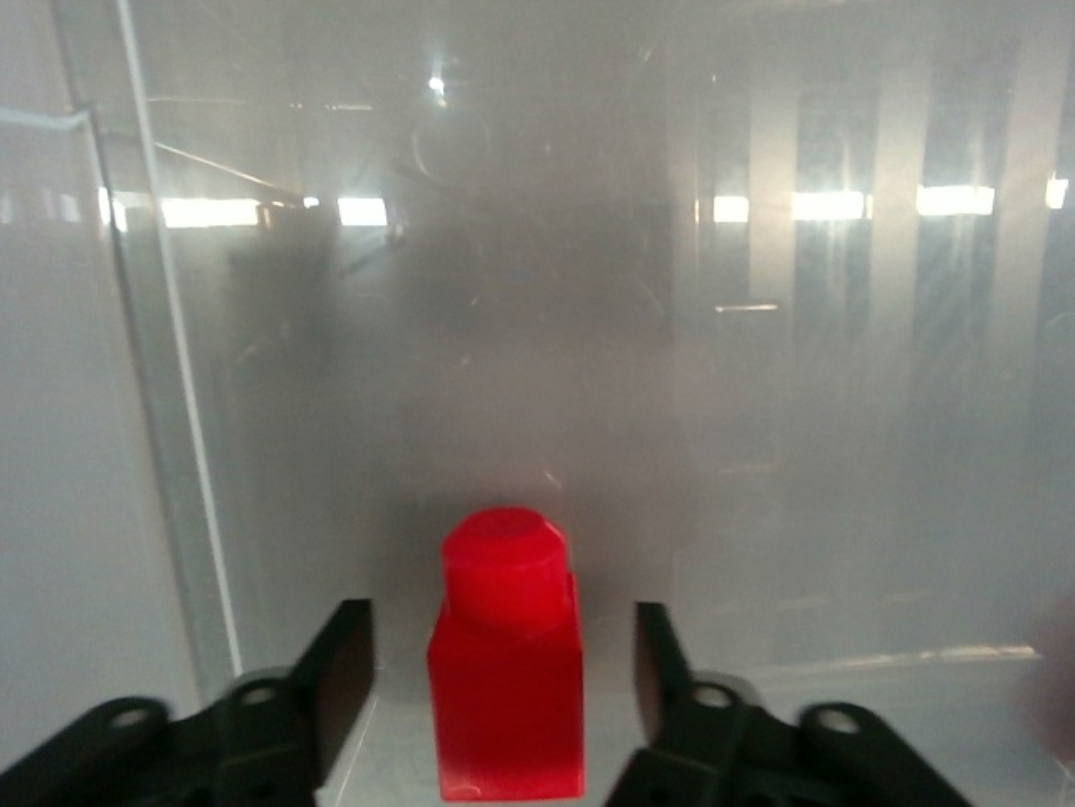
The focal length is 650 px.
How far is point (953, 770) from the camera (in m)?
0.180
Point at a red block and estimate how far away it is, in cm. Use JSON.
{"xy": [506, 688], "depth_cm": 13.1}
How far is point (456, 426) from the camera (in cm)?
15.4
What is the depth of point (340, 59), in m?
0.134
